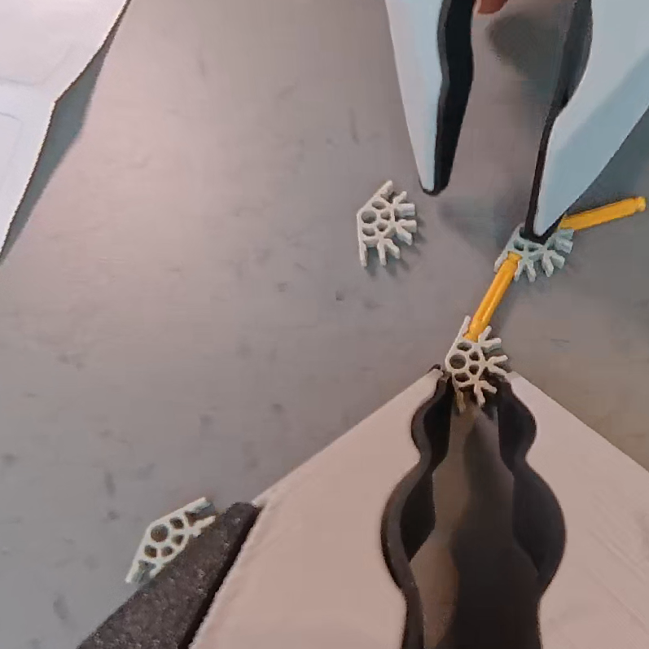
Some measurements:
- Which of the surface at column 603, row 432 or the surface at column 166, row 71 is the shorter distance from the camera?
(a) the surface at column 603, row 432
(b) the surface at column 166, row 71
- a
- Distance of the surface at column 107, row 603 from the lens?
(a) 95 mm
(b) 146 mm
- b
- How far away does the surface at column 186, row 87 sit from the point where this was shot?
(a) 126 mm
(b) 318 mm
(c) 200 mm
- c
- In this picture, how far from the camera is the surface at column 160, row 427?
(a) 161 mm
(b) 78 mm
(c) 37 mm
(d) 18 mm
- a
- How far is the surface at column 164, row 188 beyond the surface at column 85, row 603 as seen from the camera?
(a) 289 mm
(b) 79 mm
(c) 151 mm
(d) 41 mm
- d
